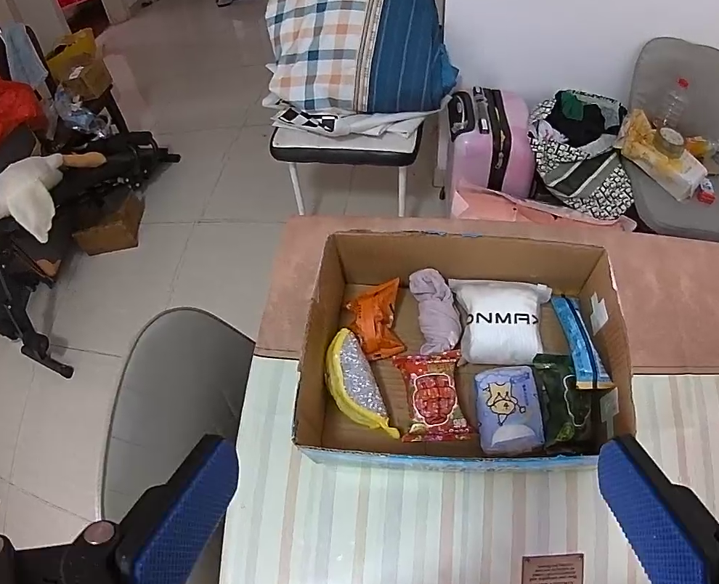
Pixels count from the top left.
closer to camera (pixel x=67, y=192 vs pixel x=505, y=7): pixel x=505, y=7
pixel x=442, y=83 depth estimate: 110.7 cm
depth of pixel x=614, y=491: 9.3 cm
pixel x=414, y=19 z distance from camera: 105.2 cm
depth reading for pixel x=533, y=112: 116.6 cm
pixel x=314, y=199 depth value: 167.7 cm
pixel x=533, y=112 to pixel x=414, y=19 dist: 44.1 cm
